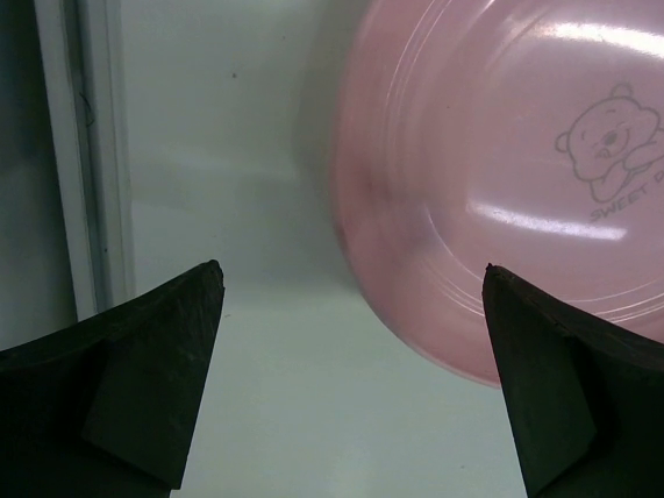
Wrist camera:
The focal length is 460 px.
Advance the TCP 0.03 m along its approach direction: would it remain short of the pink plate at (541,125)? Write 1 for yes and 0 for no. 1
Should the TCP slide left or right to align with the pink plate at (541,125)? right
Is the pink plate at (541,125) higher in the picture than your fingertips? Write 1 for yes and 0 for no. 1
